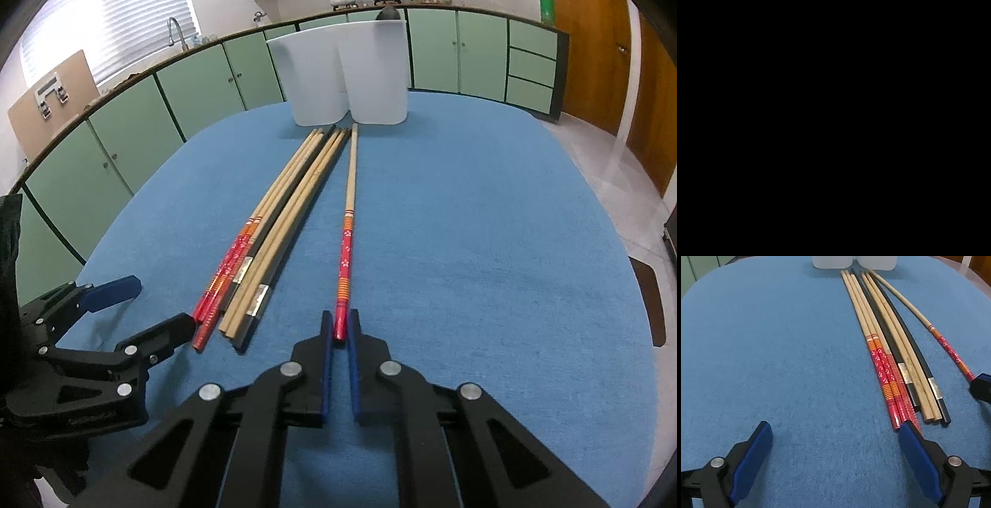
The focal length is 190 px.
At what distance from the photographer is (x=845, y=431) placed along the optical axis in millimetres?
121

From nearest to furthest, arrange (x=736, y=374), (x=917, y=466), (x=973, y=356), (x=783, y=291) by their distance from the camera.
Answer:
(x=917, y=466)
(x=736, y=374)
(x=973, y=356)
(x=783, y=291)

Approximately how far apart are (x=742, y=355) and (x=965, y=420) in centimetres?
19.5

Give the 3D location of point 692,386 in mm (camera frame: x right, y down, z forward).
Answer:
(-126, 6, 135)

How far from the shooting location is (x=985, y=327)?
7.84 inches

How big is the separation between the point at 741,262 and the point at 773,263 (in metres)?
0.084

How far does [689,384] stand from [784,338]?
0.100 meters

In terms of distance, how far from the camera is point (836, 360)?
15.5 centimetres

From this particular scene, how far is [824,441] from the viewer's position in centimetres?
11.7

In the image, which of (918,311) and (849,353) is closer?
(849,353)

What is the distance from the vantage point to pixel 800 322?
0.182 metres

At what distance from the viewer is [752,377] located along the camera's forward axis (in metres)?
0.143

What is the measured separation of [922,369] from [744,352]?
0.509 feet

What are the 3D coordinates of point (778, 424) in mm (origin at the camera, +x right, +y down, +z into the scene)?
(-38, 29, 122)

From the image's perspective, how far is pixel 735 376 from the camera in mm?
142

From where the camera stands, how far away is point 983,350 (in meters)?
0.172

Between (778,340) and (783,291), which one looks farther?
(783,291)

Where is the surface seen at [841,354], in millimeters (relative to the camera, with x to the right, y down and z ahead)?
(5, -23, 159)

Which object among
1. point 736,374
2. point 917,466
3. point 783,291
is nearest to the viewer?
point 917,466

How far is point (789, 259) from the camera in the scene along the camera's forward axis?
0.293 m

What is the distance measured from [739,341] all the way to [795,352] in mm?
60

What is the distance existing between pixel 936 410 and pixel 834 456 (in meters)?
0.078

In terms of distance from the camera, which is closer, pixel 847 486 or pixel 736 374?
pixel 847 486
